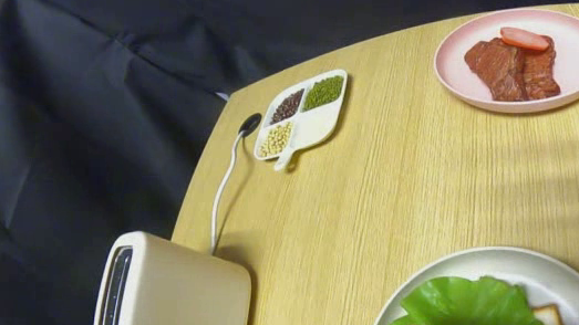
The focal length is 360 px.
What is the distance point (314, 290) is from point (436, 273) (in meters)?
0.151

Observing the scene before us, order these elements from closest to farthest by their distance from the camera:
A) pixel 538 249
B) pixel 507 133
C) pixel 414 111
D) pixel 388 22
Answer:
1. pixel 538 249
2. pixel 507 133
3. pixel 414 111
4. pixel 388 22

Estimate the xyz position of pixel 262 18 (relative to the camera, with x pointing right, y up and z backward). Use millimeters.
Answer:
(-93, 398, -816)

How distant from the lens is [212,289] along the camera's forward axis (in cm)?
37.4

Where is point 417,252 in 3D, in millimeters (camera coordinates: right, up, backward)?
(116, -93, -306)

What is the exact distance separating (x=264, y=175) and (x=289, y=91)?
185 mm

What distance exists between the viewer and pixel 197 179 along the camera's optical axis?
716 millimetres

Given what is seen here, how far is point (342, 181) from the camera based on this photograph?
1.405 feet

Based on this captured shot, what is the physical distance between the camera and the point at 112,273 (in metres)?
0.386

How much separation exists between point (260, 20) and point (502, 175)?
0.731 m

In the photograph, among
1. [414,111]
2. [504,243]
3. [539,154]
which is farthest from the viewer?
[414,111]

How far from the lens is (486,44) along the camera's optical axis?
1.234 feet

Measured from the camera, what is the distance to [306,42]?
85.0 centimetres

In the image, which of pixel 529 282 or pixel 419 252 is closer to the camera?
pixel 529 282

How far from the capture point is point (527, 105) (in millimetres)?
291

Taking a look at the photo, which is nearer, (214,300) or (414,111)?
(214,300)

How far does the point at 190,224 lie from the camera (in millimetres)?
634

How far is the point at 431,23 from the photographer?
53.1 centimetres

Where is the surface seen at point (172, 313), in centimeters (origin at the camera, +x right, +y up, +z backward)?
(-13.1, -16.0, -33.1)

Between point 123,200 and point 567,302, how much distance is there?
1.103m

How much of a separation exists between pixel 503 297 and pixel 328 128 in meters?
0.342

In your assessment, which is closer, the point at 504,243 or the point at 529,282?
the point at 529,282

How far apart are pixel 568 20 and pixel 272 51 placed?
0.733 m
